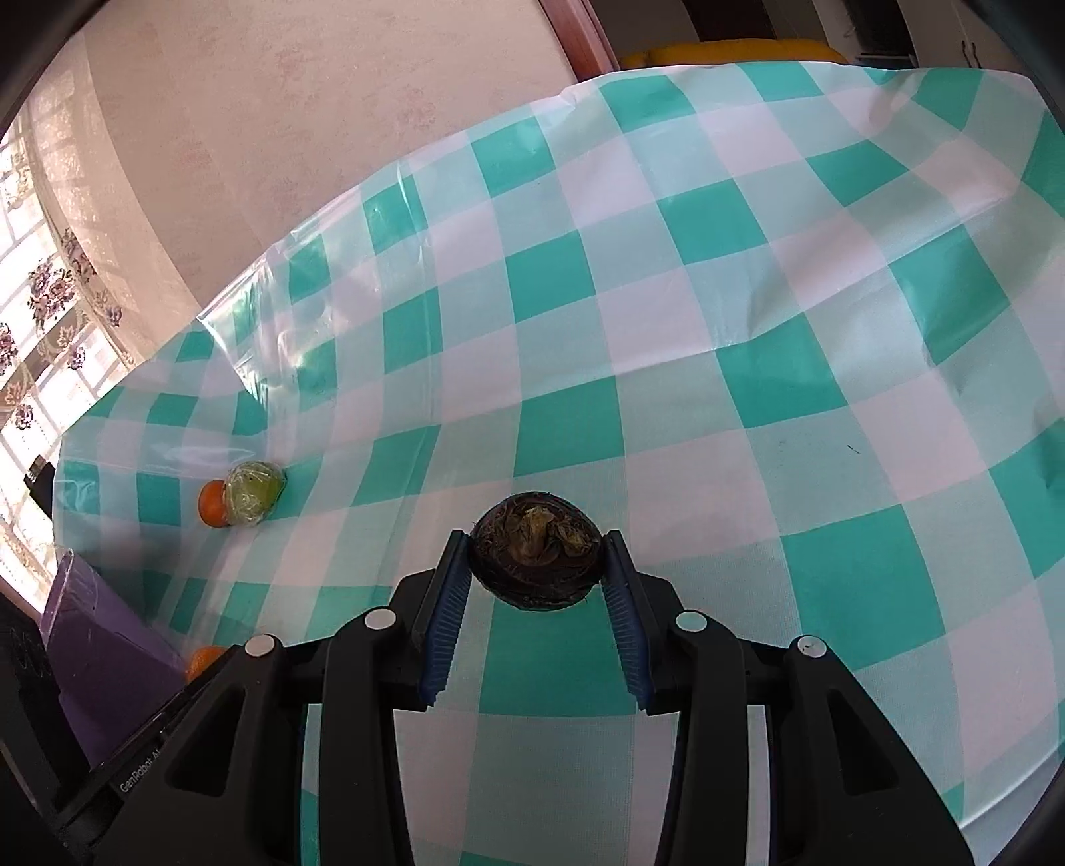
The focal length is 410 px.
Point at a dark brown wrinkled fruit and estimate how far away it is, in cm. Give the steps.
Position in the image: (534, 545)
Edge pixels: (469, 550), (600, 550)
Apparent span = 600 − 469 = 131 px
Physical span ≈ 3.8 cm
Distance = focal length × physical span / apparent span = 410 × 3.8 / 131 = 11.9 cm
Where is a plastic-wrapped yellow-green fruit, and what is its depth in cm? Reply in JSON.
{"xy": [253, 485], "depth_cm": 27.4}
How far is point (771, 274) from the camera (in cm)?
19.2
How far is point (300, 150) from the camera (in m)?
0.572
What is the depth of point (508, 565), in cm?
11.0
